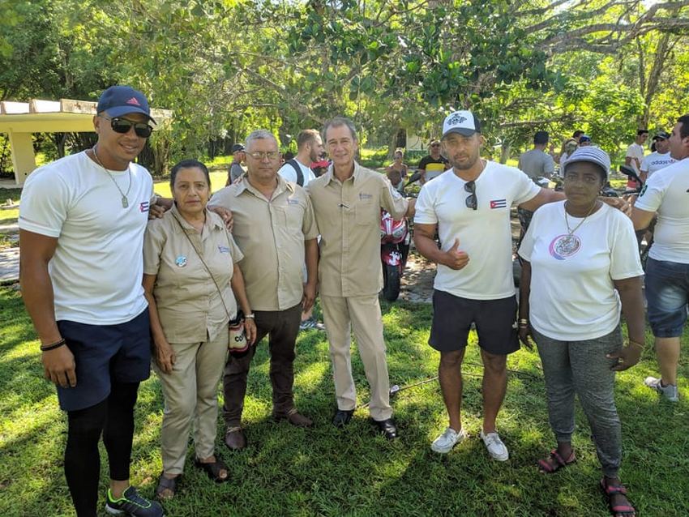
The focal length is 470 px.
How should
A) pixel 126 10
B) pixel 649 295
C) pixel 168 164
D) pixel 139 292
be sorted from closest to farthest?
pixel 139 292 < pixel 649 295 < pixel 126 10 < pixel 168 164

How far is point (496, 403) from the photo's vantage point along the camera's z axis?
2.98 m

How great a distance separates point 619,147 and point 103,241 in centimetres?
1048

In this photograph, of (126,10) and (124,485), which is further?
(126,10)

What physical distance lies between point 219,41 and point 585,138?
5.71 metres

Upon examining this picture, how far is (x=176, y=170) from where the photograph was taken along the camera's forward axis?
2.54m

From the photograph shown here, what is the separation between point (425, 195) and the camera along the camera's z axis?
9.34 ft

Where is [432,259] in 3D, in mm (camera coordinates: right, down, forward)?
(517, 7, 2762)

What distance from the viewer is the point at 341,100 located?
5.71 m

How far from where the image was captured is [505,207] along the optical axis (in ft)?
8.88

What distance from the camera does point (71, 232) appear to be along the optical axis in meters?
2.07

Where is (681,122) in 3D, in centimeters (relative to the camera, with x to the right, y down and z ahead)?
(238, -96, 333)

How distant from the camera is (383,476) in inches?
113

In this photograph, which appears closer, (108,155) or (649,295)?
(108,155)

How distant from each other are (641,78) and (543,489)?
1896 centimetres

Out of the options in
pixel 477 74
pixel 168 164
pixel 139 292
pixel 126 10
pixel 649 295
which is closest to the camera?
pixel 139 292

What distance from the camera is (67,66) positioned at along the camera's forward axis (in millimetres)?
20172

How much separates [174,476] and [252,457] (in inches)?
19.7

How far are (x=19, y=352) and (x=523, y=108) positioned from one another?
24.6 feet

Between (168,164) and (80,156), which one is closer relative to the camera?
(80,156)

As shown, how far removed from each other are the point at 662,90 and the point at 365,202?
19.2 metres

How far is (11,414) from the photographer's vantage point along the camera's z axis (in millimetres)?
3553

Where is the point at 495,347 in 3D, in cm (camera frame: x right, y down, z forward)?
(91, 53, 282)
